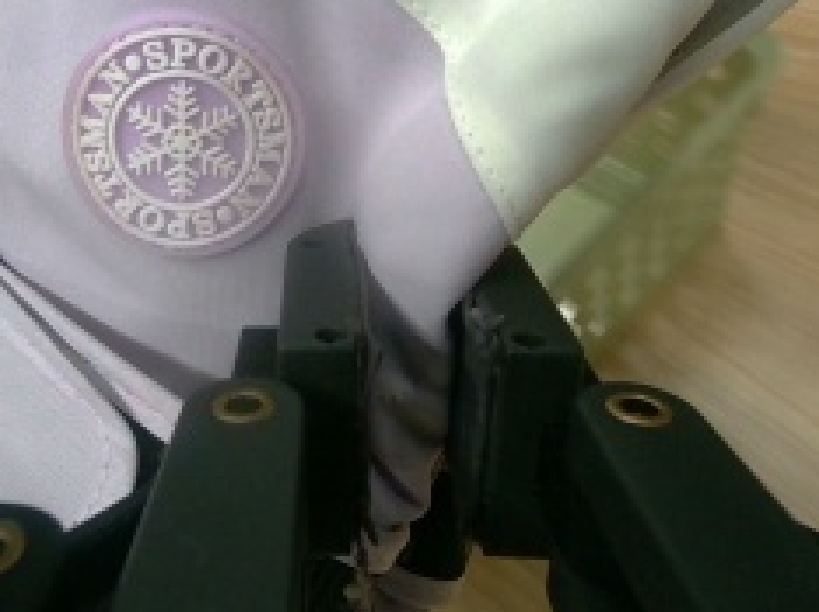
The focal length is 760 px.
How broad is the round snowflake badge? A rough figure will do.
~3 cm

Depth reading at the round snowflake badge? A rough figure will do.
~9 cm

